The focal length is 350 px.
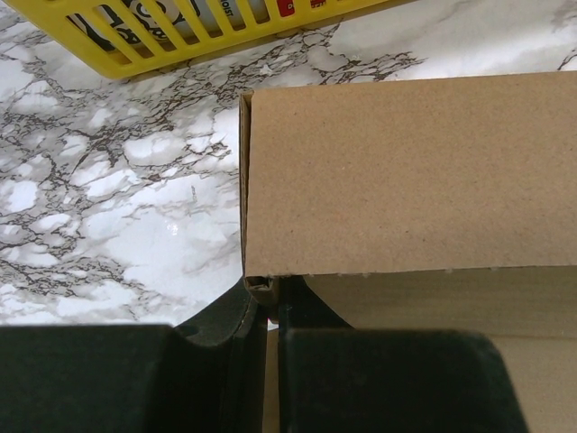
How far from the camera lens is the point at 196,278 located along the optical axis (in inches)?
7.34

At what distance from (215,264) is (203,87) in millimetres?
113

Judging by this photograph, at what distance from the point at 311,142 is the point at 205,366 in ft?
0.25

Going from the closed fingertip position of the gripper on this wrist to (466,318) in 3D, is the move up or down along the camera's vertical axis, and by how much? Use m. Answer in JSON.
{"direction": "down", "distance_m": 0.026}

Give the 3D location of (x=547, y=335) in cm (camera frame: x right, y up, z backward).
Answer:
(11.2, -5.0, -15.3)

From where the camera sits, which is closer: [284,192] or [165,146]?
[284,192]

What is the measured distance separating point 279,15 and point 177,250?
0.14m

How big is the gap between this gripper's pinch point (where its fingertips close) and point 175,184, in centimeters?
9.1

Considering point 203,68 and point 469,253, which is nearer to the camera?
point 469,253

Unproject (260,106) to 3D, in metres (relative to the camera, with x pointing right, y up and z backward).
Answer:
(-0.010, 0.036, -0.113)

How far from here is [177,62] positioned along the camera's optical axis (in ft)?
0.76

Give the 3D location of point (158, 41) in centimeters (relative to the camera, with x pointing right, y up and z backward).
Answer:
(-7.8, 10.5, -20.5)

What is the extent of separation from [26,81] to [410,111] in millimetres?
272

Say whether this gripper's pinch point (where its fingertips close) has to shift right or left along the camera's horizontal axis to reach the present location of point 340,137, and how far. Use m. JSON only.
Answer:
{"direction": "right", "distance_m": 0.021}

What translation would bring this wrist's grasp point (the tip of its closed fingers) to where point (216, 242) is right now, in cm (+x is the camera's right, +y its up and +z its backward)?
(-3.4, 0.7, -4.1)

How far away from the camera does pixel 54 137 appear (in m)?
0.23

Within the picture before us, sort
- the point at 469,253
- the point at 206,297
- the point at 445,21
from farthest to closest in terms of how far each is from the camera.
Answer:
the point at 445,21, the point at 206,297, the point at 469,253

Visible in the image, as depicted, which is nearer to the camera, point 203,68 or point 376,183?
point 376,183

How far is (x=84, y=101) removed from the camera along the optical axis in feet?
0.77

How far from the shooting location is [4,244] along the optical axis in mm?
213

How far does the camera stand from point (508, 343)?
155mm

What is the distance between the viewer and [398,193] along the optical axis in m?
0.10

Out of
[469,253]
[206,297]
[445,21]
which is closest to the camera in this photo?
[469,253]

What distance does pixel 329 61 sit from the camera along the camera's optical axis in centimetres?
21.1

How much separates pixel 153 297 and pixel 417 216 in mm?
148

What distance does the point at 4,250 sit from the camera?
0.693ft

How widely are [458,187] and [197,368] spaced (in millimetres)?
83
